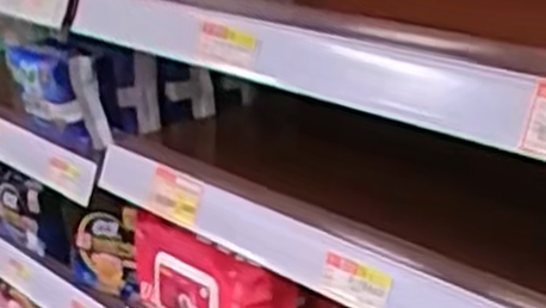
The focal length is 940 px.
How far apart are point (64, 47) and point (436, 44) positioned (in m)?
0.49

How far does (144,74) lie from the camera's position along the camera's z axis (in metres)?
0.89

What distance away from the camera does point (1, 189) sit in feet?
3.62

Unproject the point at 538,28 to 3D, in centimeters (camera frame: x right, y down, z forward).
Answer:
(20.9, -9.9, 72.6)

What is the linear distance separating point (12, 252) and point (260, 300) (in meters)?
0.44

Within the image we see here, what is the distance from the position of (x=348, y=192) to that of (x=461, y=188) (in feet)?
0.54

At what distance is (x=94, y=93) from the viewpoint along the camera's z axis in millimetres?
884

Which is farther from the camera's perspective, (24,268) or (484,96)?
(24,268)

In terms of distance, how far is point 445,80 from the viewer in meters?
0.53

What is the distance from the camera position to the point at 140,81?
0.90 m

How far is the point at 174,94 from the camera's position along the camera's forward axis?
0.93 meters

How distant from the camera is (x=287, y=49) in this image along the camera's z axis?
621 millimetres

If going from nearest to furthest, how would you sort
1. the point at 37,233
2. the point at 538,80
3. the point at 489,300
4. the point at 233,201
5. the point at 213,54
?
1. the point at 538,80
2. the point at 489,300
3. the point at 213,54
4. the point at 233,201
5. the point at 37,233

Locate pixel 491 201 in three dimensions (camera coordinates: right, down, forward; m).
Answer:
(0.154, 0.033, 0.650)

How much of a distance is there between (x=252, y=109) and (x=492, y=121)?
1.359 ft

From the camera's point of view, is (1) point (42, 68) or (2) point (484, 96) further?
(1) point (42, 68)

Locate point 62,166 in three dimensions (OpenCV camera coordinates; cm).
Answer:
(-20.0, 1.2, 92.0)

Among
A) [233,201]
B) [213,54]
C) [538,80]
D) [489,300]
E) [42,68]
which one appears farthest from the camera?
[42,68]

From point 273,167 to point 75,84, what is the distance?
0.636 feet

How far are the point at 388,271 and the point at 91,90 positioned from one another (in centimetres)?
38.6

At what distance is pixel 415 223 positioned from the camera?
2.404 ft

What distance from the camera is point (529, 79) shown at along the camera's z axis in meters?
0.48

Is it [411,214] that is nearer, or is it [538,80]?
[538,80]
